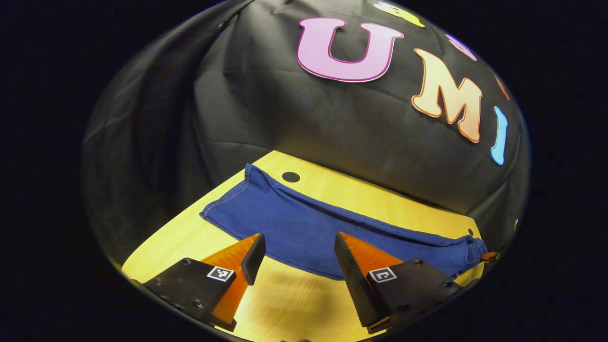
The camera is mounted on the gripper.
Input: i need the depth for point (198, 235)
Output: 23.1 cm from the camera.
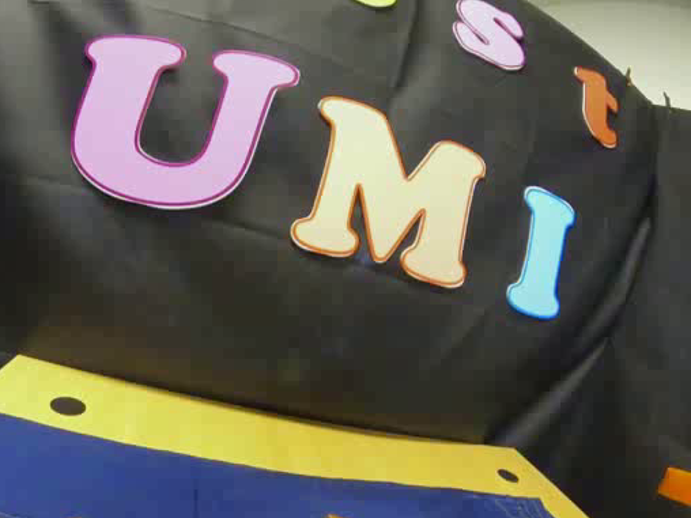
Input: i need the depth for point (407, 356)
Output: 75.8 cm from the camera.
